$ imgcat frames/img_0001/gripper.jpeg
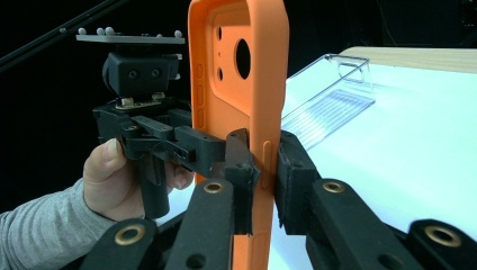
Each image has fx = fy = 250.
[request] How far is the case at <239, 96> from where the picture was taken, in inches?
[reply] 4.1
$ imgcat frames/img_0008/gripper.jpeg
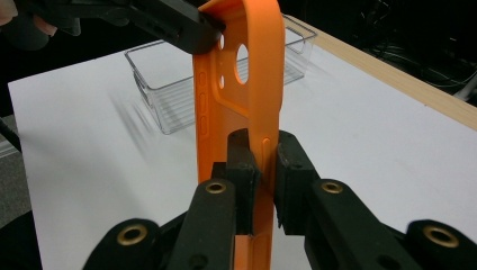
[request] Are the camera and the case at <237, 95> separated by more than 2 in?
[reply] yep
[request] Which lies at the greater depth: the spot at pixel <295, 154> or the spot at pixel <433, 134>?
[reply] spot at pixel <433, 134>
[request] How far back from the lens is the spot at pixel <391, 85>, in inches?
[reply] 16.8
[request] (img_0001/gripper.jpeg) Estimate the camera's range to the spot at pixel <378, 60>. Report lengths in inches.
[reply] 20.0
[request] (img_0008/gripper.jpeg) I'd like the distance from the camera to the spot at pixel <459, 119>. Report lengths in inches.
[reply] 14.7
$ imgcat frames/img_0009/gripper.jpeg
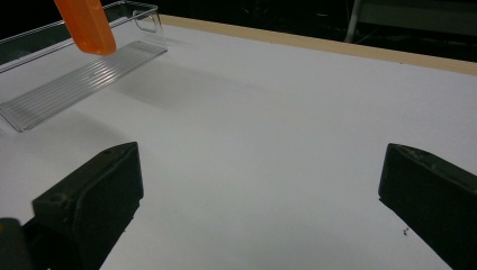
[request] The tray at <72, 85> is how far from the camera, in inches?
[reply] 14.5
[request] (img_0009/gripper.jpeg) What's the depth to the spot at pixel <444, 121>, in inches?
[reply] 10.1
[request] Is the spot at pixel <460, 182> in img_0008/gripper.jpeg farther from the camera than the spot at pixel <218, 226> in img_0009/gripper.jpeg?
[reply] yep
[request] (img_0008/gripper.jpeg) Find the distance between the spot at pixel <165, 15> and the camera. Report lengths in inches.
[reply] 4.4
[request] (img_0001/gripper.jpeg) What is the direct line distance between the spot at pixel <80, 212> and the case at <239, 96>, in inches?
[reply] 8.9
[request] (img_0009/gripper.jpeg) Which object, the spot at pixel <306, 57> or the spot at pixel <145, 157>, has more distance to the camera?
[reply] spot at pixel <306, 57>
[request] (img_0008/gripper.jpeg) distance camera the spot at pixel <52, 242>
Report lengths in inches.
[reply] 8.8
